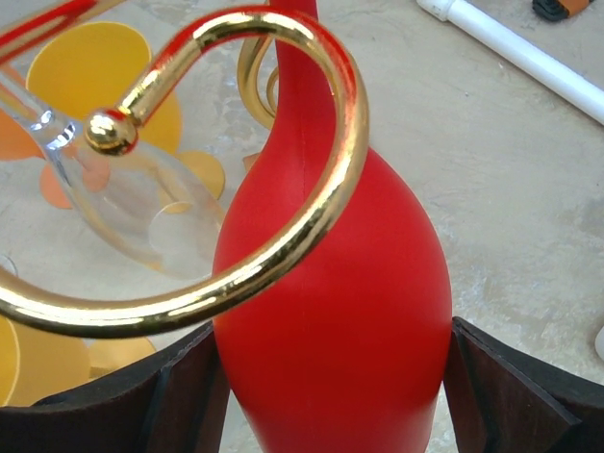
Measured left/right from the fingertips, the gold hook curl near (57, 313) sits 2.8 cm to the left.
